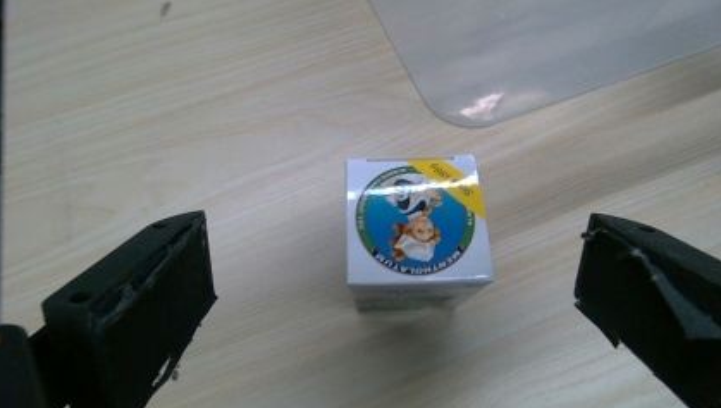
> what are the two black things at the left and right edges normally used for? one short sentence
they're gripper fingers, used for grasping and holding objects.
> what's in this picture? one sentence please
a small white mentholatum box with a round blue picture on it sits on a light wood-grain surface between two black gripper fingers, with a clear plastic sheet near the top right.
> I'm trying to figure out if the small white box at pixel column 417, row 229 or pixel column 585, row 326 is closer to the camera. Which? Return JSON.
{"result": "small white box at pixel column 417, row 229"}
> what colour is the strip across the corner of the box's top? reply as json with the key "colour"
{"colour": "yellow"}
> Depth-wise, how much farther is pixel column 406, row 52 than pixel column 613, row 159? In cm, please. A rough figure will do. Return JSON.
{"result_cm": 4}
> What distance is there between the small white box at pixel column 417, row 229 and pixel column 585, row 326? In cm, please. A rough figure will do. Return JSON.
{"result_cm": 11}
